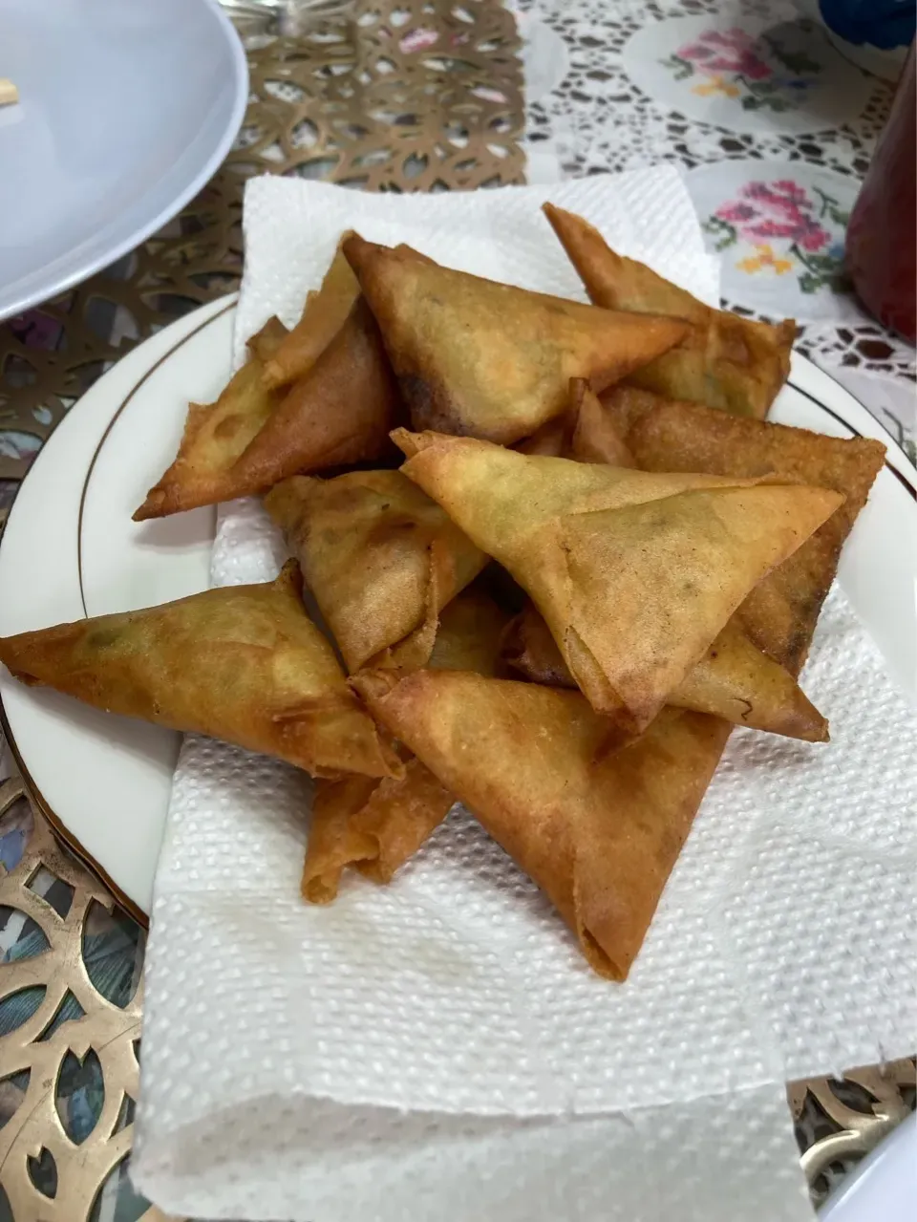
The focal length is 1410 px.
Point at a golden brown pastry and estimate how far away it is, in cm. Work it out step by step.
Location: (621, 555)
Opposite edges: (404, 471), (745, 595)
Size in pixels = √((745 − 404)² + (595 − 471)²) = 363 px
Real size ≈ 8.5 cm
Distance = focal length × real size ÷ size in pixels = 1410 × 8.5 ÷ 363 = 33.0 cm
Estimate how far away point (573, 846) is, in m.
0.32
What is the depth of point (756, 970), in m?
0.32
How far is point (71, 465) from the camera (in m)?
0.38
